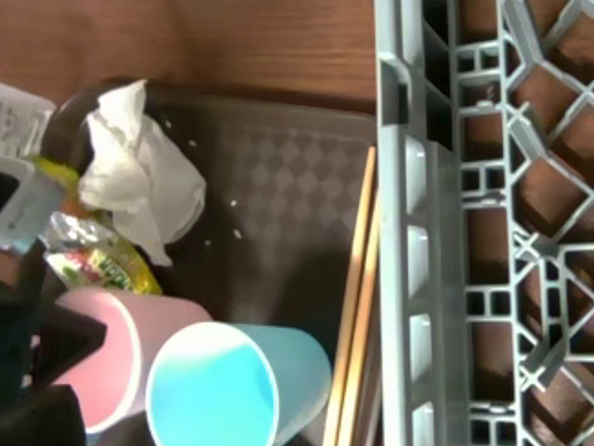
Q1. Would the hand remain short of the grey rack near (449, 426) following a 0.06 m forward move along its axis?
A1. Yes

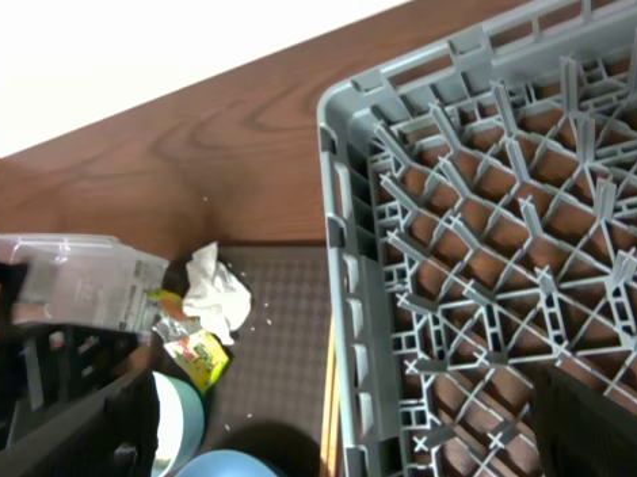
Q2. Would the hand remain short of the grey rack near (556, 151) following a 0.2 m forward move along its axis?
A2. Yes

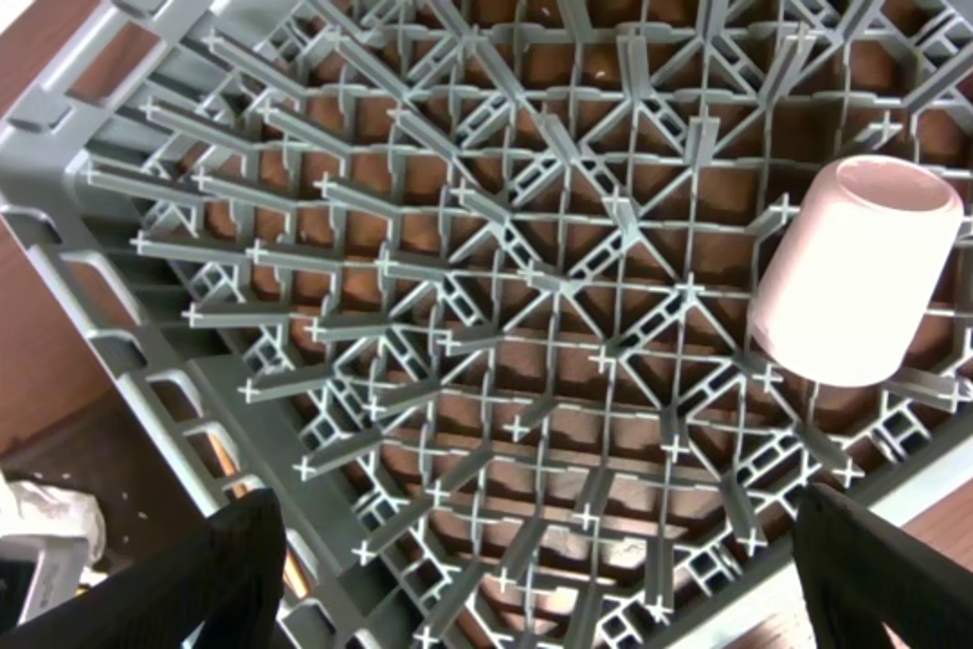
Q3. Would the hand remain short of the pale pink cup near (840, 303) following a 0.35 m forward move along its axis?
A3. No

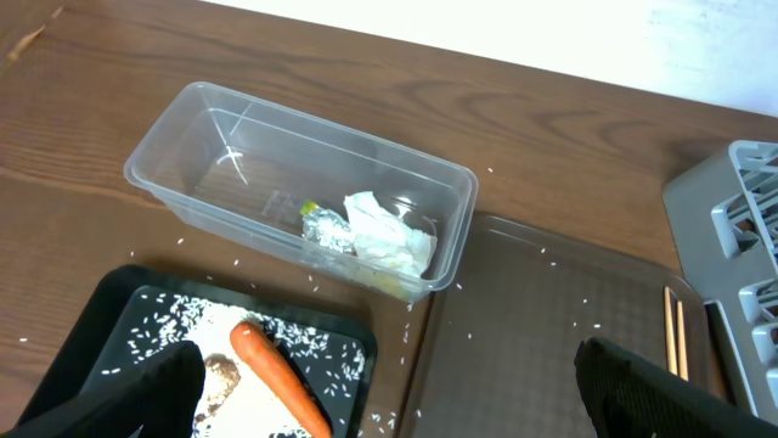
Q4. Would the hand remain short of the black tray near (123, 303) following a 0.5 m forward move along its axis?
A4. No

